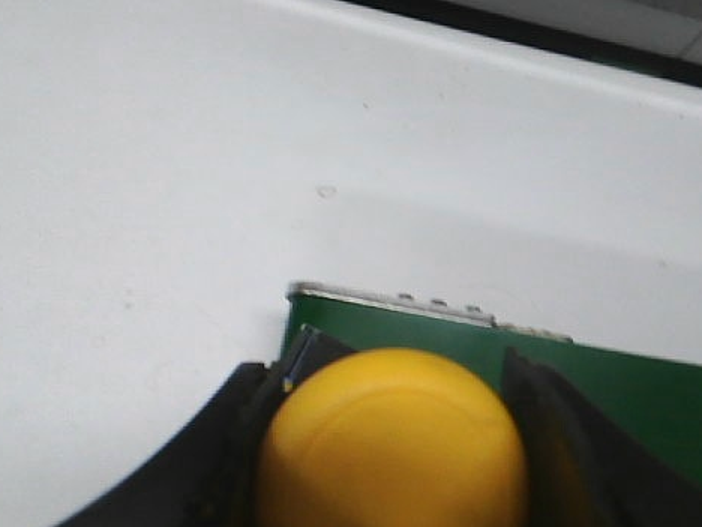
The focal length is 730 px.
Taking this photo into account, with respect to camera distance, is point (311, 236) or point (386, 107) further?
point (386, 107)

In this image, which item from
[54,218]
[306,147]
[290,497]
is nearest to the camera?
[290,497]

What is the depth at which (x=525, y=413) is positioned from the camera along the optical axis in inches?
4.39

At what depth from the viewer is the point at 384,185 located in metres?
0.374

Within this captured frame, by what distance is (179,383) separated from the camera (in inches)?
12.99

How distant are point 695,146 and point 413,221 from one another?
172 mm

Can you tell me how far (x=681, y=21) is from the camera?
37.9cm

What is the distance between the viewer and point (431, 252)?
36.6 cm

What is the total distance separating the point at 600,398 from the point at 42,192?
0.857 ft

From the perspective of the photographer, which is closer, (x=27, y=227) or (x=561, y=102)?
(x=27, y=227)

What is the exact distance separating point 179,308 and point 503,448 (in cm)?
25.6

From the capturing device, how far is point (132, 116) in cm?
36.7

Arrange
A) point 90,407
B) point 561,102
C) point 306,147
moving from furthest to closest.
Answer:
point 561,102 > point 306,147 > point 90,407

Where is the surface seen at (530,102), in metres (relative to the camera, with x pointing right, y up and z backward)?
(0.100, 0.089, -0.402)

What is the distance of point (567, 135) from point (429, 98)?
0.259ft

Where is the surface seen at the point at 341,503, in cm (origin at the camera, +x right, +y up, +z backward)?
(-0.1, -3.2, -9.9)

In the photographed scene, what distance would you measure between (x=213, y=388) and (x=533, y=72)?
243 mm

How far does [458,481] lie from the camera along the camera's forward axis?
101 millimetres

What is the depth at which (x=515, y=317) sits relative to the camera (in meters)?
0.360

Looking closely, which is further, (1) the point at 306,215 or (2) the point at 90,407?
(1) the point at 306,215

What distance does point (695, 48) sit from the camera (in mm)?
400

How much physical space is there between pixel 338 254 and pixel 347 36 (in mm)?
127

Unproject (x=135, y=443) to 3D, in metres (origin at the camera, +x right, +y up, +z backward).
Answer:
(-0.091, -0.076, -0.321)
